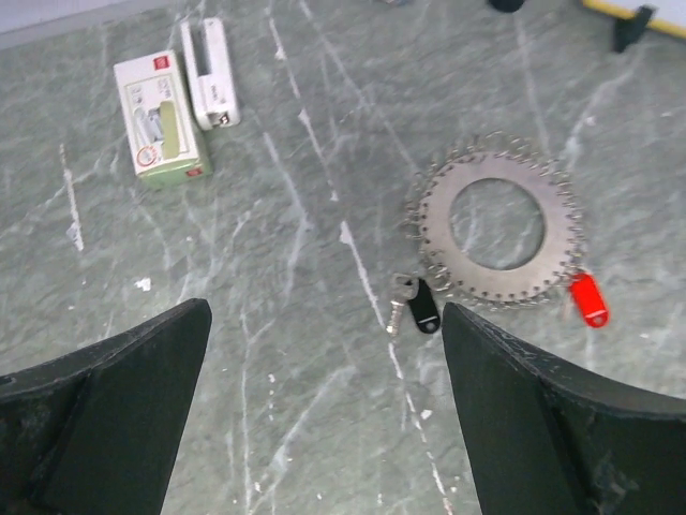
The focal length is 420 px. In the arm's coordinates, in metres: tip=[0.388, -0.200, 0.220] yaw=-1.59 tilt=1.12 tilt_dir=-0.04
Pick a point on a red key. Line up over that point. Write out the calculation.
Red key: pixel (584, 290)
Where the gripper would land: (336, 344)
Gap right in the picture ≈ 0.214 m
Gap up in the picture ≈ 0.046 m
Picture right, in the arm's axes = (cos(yaw), sin(yaw)) = (cos(-1.59), sin(-1.59)) = (-0.019, -1.000)
Picture up, in the arm's axes = (-sin(yaw), cos(yaw)) = (1.000, -0.019)
Move = gap right × picture right + gap up × picture up = 0.214 × (-0.019, -1.000) + 0.046 × (1.000, -0.019) = (0.042, -0.215) m
Target = tip + move = (0.388, -0.200) + (0.042, -0.215) = (0.430, -0.415) m
Distance to move = √(0.042² + (-0.215)²) = 0.219 m
Lined up already (within 0.02 m)? 0.219 ≥ 0.02, so no
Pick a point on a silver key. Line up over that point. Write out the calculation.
Silver key: pixel (403, 292)
Where the gripper would land: (336, 344)
Gap right in the picture ≈ 0.058 m
Gap up in the picture ≈ 0.044 m
Picture right, in the arm's axes = (cos(yaw), sin(yaw)) = (cos(-1.59), sin(-1.59)) = (-0.019, -1.000)
Picture up, in the arm's axes = (-sin(yaw), cos(yaw)) = (1.000, -0.019)
Move = gap right × picture right + gap up × picture up = 0.058 × (-0.019, -1.000) + 0.044 × (1.000, -0.019) = (0.043, -0.059) m
Target = tip + move = (0.388, -0.200) + (0.043, -0.059) = (0.431, -0.259) m
Distance to move = √(0.043² + (-0.059)²) = 0.073 m
Lined up already (within 0.02 m)? 0.073 ≥ 0.02, so no
